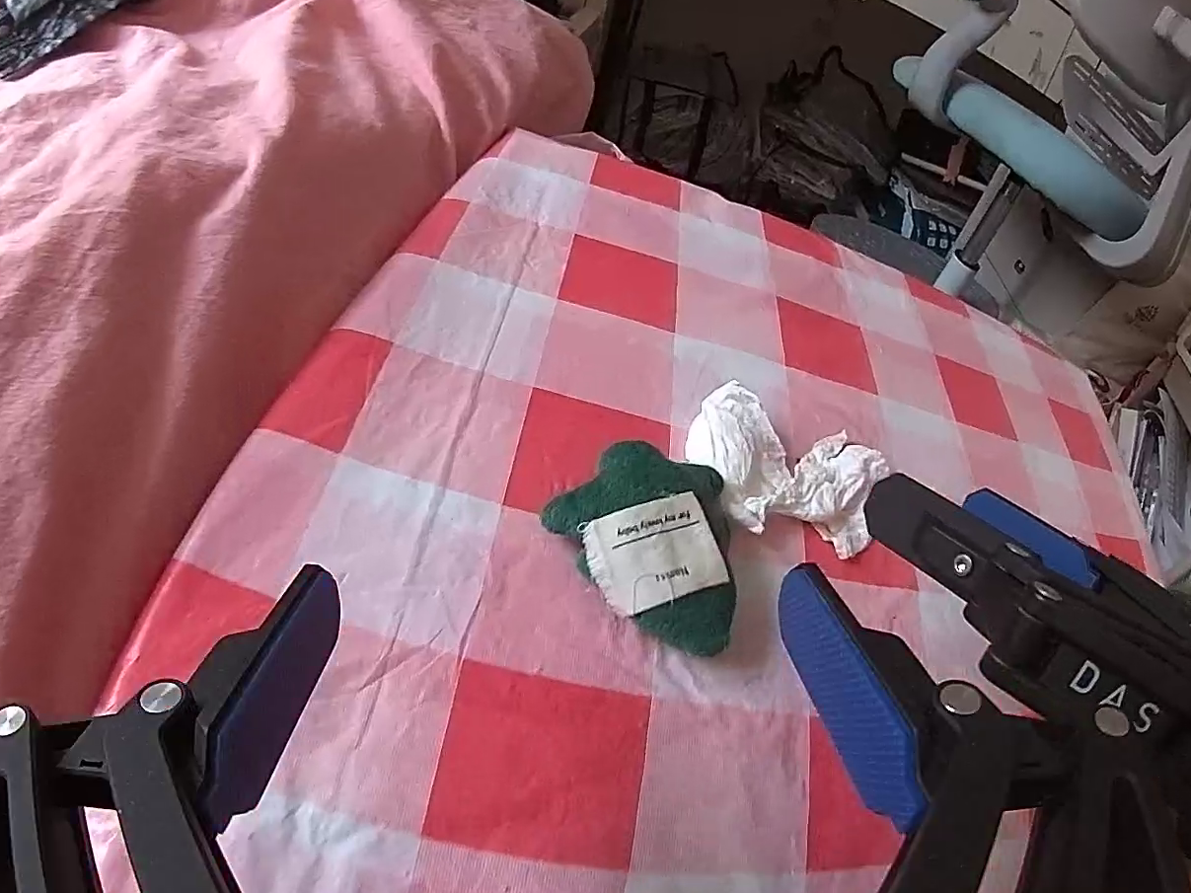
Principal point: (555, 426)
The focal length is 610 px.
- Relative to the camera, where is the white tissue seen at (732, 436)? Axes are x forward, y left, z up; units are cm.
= (21.8, -6.5, -1.0)
